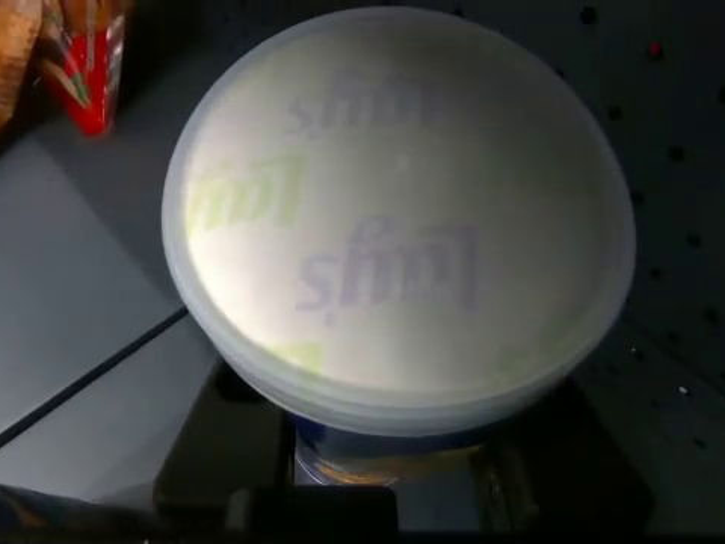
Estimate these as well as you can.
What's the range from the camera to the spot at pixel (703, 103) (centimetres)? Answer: Around 17.4 centimetres.
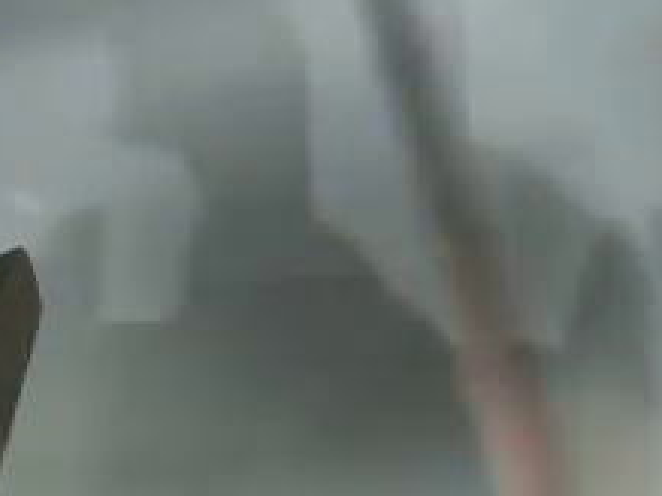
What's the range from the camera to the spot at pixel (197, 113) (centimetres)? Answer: Around 19.0 centimetres.
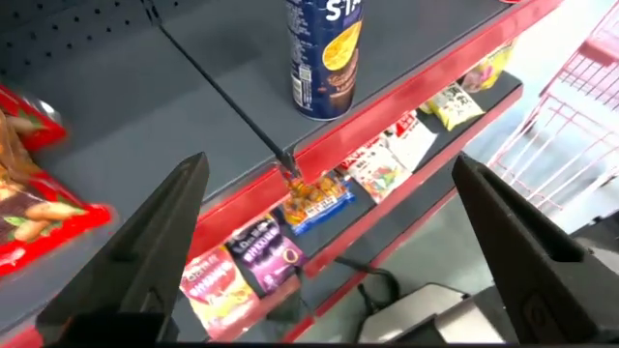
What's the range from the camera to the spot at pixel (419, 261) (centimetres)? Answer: Around 119.7 centimetres.
